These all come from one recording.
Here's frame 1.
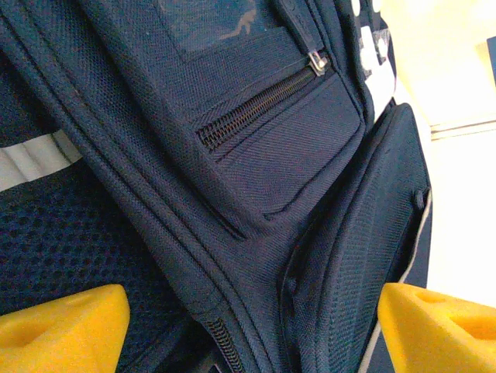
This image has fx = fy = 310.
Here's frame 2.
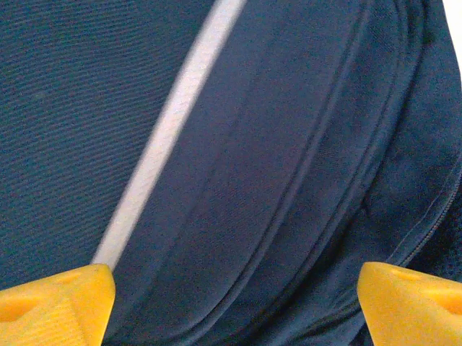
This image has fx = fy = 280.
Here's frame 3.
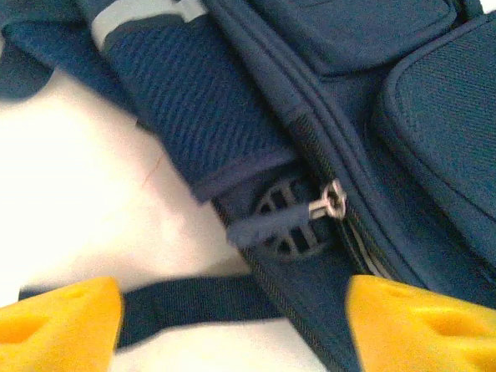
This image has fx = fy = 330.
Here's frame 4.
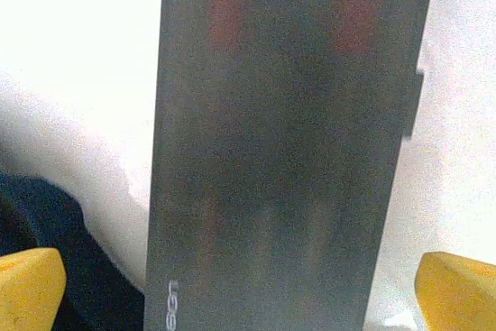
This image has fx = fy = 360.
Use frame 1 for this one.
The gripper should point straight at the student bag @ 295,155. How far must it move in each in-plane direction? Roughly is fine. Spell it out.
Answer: Seventeen millimetres to the right, twenty-nine millimetres up.
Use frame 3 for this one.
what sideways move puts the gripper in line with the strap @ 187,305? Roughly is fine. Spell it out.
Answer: Twenty-two millimetres to the left.
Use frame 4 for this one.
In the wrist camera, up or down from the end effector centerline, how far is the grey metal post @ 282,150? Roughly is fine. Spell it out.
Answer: Twenty-seven millimetres up.
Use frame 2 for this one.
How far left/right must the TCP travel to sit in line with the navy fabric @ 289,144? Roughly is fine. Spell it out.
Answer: Twenty-four millimetres to the right.
